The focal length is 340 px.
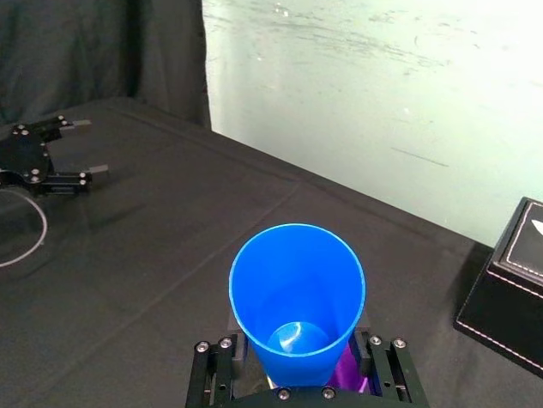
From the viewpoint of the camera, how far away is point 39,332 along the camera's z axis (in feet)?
1.08

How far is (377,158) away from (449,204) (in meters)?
0.18

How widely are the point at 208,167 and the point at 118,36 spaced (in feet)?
1.50

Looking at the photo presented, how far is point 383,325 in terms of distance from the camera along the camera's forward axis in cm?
33.5

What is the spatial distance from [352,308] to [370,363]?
0.03 metres

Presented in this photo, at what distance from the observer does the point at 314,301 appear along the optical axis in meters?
0.19

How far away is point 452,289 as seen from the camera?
37.2 cm

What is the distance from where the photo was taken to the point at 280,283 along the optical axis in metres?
0.18

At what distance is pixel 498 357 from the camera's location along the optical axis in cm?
30.8

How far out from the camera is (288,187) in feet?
1.74

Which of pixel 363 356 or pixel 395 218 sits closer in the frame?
pixel 363 356

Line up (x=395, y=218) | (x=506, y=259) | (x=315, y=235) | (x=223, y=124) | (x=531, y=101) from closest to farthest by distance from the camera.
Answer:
(x=315, y=235)
(x=506, y=259)
(x=395, y=218)
(x=531, y=101)
(x=223, y=124)

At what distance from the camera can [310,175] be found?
557 mm

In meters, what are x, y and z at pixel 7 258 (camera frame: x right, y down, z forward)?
(-0.317, 0.066, 0.405)

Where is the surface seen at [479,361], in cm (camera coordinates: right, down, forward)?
(19.3, 14.6, 30.6)

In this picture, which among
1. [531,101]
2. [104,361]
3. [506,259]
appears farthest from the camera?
[531,101]

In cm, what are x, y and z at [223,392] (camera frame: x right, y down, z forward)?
(-1.9, 7.6, 13.4)

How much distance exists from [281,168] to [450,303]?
1.068ft

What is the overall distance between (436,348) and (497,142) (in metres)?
0.45

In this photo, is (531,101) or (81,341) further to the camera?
(531,101)

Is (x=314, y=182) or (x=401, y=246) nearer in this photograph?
(x=401, y=246)

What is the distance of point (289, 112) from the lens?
2.897 feet

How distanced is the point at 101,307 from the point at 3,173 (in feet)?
0.55
